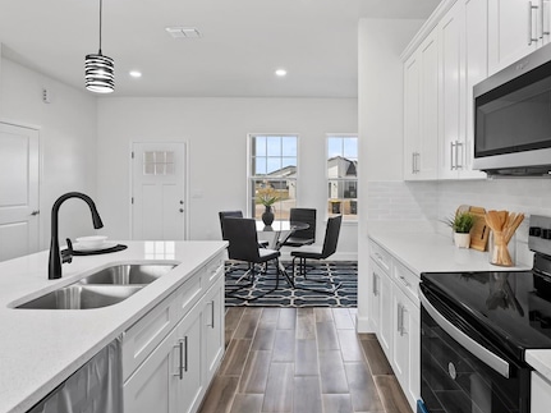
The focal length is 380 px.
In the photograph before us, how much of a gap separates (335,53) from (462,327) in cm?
354

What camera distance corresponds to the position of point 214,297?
245cm

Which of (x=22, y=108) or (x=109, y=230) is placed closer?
(x=22, y=108)

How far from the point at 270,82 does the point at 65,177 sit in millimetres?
3362

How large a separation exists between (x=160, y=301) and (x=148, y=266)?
2.12 ft

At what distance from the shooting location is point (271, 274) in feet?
17.7

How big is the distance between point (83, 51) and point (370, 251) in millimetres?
3805

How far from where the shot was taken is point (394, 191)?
3.19 m

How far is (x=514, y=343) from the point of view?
947mm

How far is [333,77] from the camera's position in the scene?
16.5ft

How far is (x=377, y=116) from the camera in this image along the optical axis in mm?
3211

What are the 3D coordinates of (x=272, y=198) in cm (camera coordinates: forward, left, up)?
(549, 2, 12)

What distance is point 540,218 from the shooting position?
1598 millimetres

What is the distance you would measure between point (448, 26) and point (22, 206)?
17.3 ft

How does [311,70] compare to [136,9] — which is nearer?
[136,9]

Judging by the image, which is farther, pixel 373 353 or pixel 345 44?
pixel 345 44

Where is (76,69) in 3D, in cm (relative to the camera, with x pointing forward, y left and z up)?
(502, 255, 178)

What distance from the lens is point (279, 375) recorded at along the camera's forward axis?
2.65m

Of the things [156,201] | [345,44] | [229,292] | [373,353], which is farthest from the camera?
[156,201]

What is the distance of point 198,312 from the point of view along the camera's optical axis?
82.8 inches

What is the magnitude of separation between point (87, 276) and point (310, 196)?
4.69m

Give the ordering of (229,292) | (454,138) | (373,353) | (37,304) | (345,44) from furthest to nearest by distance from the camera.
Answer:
(229,292) > (345,44) > (373,353) > (454,138) > (37,304)

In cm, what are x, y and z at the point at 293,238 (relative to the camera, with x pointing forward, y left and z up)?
(544, -27, -45)
